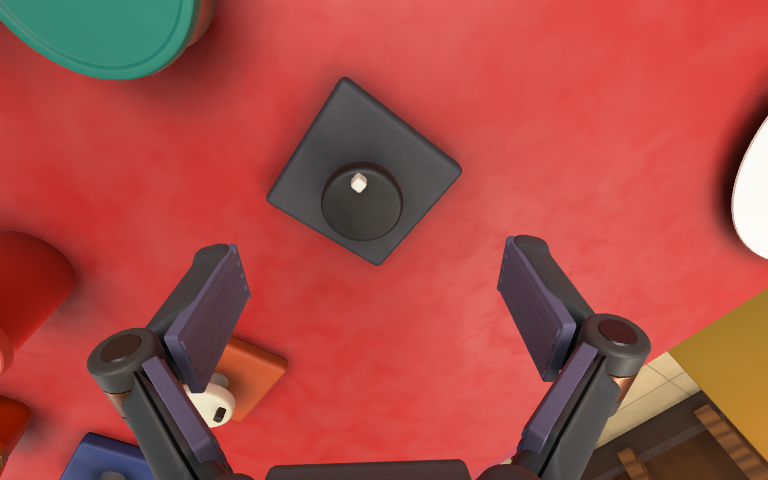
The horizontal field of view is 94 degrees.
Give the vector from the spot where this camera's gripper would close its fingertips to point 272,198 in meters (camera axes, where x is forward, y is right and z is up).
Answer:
(0.136, -0.080, 0.041)

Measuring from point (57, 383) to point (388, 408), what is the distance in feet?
1.220

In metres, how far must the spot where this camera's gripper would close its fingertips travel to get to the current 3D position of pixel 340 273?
0.201

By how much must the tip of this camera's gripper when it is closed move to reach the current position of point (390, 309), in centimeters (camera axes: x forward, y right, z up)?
(22.2, 1.1, -6.0)

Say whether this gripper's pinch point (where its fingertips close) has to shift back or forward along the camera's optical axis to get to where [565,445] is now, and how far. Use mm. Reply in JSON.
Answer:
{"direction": "back", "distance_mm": 64}

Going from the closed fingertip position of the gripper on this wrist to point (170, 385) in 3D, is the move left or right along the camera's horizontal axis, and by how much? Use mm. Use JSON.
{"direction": "left", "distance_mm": 43}

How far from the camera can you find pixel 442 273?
33.7 cm

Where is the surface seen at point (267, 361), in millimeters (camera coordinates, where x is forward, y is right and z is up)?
(369, -120, -125)

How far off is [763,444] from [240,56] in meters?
0.610

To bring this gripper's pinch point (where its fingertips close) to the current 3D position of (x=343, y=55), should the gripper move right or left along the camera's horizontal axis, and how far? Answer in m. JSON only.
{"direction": "left", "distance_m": 0.023}

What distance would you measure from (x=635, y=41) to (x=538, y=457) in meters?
0.282

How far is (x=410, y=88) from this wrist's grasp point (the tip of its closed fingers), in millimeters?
166

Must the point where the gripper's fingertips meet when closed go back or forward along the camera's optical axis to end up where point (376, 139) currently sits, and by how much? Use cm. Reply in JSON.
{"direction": "forward", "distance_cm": 11.6}

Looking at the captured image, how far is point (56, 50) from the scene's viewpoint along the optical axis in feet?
0.597

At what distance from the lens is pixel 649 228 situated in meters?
0.319

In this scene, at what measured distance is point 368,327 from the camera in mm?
369

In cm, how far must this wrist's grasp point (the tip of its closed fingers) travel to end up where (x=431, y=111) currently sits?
16.6

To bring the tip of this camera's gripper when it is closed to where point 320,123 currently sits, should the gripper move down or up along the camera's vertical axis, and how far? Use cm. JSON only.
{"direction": "up", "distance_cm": 8.9}

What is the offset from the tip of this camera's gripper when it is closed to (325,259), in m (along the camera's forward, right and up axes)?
(0.188, -0.049, -0.008)

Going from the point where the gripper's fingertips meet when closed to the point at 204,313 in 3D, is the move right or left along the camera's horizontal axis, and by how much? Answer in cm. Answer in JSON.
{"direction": "left", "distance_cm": 4.8}
